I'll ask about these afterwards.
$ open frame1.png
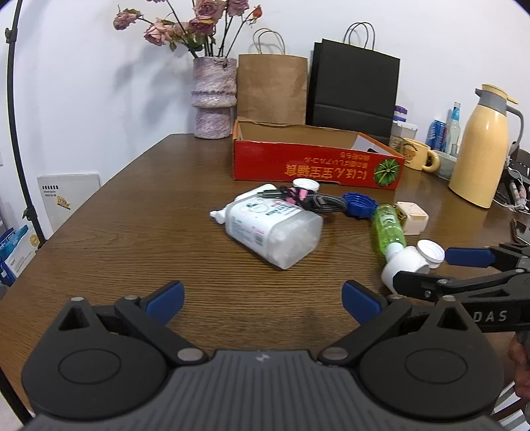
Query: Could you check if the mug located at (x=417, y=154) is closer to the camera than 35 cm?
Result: no
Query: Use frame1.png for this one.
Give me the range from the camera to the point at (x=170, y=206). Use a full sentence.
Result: The point at (x=170, y=206) lies at roughly 32 cm from the camera.
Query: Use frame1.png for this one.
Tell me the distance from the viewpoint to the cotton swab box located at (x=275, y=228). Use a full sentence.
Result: The z-distance from the camera to the cotton swab box located at (x=275, y=228) is 22 cm.
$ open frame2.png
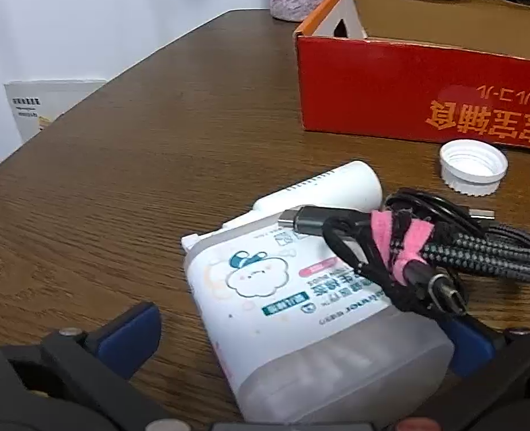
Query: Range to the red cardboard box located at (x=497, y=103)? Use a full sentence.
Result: The red cardboard box located at (x=497, y=103) is at a depth of 23 cm.
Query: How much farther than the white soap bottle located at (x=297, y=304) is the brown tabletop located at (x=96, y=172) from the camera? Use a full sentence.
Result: The additional distance from the camera to the brown tabletop located at (x=96, y=172), beyond the white soap bottle located at (x=297, y=304), is 15 cm.
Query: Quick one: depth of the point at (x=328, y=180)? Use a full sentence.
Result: In this image, the depth of the point at (x=328, y=180) is roughly 20 cm.
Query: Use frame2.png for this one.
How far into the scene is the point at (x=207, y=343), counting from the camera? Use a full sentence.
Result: Judging by eye, the point at (x=207, y=343) is 17 cm from the camera.
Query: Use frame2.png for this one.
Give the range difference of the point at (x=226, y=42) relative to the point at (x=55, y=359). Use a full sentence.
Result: Along the depth axis, the point at (x=226, y=42) lies beyond the point at (x=55, y=359) by 41 cm.
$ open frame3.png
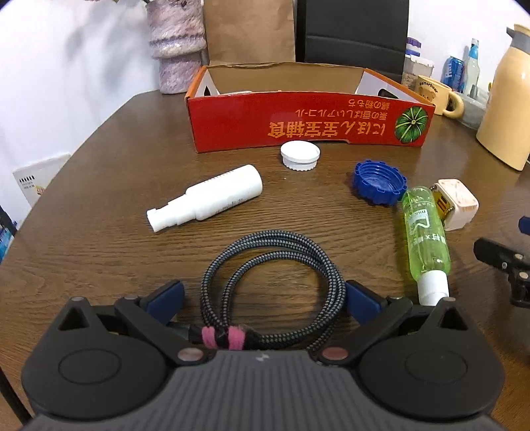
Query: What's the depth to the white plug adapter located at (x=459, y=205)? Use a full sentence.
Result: Measured from the camera, the white plug adapter located at (x=459, y=205) is 17 cm away.
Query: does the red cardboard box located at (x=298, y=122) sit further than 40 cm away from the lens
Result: no
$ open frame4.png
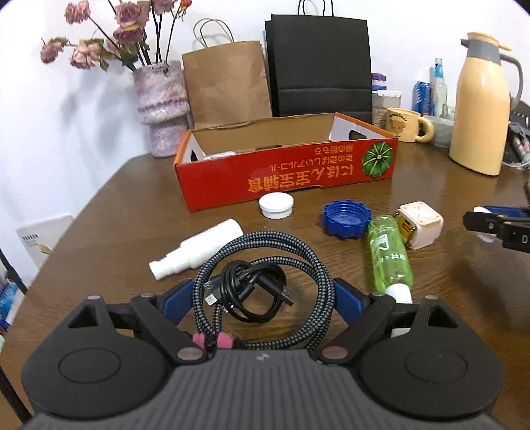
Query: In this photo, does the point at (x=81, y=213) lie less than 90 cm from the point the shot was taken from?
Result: yes
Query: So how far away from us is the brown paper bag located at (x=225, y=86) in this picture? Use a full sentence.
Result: The range from the camera to the brown paper bag located at (x=225, y=86) is 54 cm.
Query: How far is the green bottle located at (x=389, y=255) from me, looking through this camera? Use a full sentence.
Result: The camera sees the green bottle located at (x=389, y=255) at a depth of 18 cm.
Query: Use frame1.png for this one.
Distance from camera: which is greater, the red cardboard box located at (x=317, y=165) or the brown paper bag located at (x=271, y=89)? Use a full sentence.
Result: As for the red cardboard box located at (x=317, y=165) and the brown paper bag located at (x=271, y=89), the farther away is the brown paper bag.
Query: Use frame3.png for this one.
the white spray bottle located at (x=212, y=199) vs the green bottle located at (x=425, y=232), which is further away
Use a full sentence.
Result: Checking the white spray bottle located at (x=212, y=199) against the green bottle located at (x=425, y=232), the farther from the camera turns out to be the white spray bottle.
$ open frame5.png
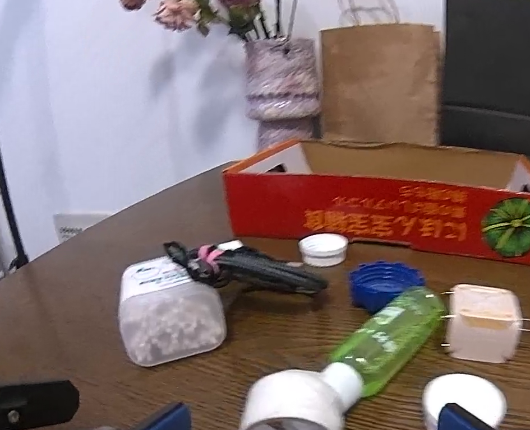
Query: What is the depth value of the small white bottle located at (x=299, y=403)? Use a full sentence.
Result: Along the camera's viewing axis, the small white bottle located at (x=299, y=403) is 15 cm out.
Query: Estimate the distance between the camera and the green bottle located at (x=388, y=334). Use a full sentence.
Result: The depth of the green bottle located at (x=388, y=334) is 21 cm.
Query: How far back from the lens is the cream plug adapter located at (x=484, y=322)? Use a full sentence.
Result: The cream plug adapter located at (x=484, y=322) is at a depth of 21 cm.
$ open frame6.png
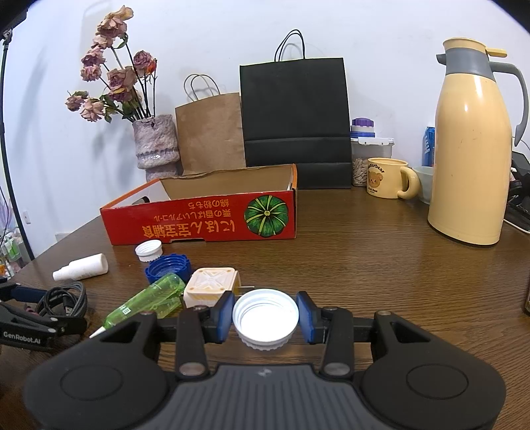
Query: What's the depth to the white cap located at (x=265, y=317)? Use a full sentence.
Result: The distance from the camera to the white cap located at (x=265, y=317) is 13 cm.
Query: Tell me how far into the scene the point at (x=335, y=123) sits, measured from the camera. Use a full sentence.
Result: In this image, the depth of the point at (x=335, y=123) is roughly 50 cm.
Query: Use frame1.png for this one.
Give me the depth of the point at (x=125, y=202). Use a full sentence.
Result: The point at (x=125, y=202) has a depth from the camera of 32 cm.
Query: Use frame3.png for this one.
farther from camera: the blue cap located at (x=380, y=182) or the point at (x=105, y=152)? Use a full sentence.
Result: Comparing the blue cap located at (x=380, y=182) with the point at (x=105, y=152), the object at greater depth is the point at (x=105, y=152).
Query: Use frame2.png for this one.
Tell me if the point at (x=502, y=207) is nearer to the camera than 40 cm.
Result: yes
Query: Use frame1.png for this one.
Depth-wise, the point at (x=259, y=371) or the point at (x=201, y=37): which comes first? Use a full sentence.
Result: When the point at (x=259, y=371) and the point at (x=201, y=37) are compared by distance to the camera, the closer is the point at (x=259, y=371).
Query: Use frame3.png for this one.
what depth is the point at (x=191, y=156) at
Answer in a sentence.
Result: The distance between the camera and the point at (x=191, y=156) comes out to 27 cm.
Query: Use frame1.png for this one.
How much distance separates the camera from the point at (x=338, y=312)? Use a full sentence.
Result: Measured from the camera, the point at (x=338, y=312) is 19 cm away.
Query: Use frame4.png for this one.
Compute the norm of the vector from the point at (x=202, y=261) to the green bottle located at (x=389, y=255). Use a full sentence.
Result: The point at (x=202, y=261) and the green bottle located at (x=389, y=255) are 17 cm apart.
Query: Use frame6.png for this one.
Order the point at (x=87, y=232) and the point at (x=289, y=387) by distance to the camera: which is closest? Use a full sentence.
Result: In the depth comparison of the point at (x=87, y=232) and the point at (x=289, y=387), the closer one is the point at (x=289, y=387).
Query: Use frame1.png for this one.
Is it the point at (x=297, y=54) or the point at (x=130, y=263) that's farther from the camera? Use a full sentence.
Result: From the camera's viewpoint, the farther of the point at (x=297, y=54) and the point at (x=130, y=263) is the point at (x=297, y=54).
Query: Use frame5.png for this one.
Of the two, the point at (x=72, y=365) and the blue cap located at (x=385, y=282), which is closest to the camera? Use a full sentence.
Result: Looking at the point at (x=72, y=365) and the blue cap located at (x=385, y=282), the camera sits closer to the point at (x=72, y=365).
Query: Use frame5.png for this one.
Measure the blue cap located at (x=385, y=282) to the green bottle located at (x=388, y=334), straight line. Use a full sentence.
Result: The actual distance between the blue cap located at (x=385, y=282) and the green bottle located at (x=388, y=334) is close to 9 cm.
